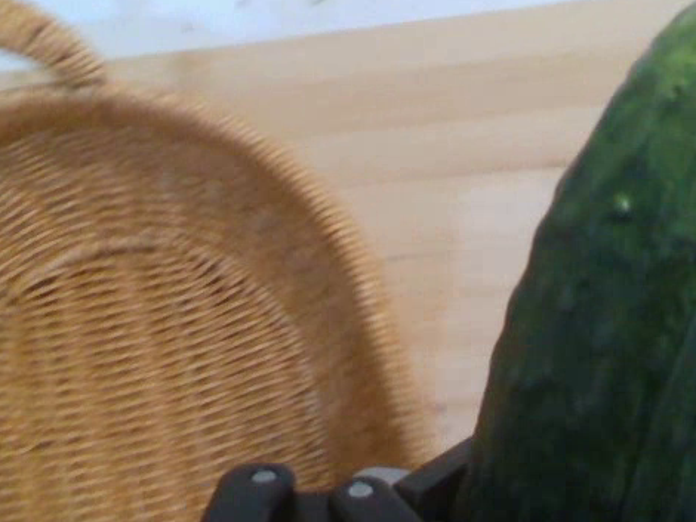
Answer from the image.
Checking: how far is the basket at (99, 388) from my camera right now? Roughly 38 cm.
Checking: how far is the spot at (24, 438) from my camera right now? Roughly 38 cm.
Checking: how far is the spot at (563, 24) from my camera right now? Roughly 38 cm.
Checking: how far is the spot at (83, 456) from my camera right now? Roughly 37 cm.
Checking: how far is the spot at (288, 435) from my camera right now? Roughly 36 cm.
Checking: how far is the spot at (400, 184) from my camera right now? Roughly 38 cm.
